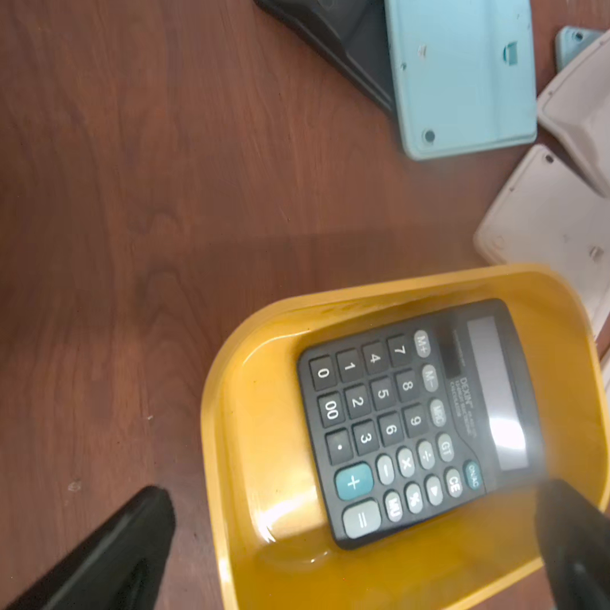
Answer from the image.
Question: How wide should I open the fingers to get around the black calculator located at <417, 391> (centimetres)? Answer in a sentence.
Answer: The physical width of the black calculator located at <417, 391> comes out to 15.1 centimetres.

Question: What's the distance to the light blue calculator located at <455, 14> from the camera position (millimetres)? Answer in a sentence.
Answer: Measured from the camera, the light blue calculator located at <455, 14> is 273 millimetres away.

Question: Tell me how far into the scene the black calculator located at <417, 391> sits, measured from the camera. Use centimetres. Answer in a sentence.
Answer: The black calculator located at <417, 391> is at a depth of 24.5 centimetres.

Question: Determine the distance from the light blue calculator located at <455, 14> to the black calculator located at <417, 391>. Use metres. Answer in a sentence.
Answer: The real-world distance between the light blue calculator located at <455, 14> and the black calculator located at <417, 391> is approximately 0.246 metres.

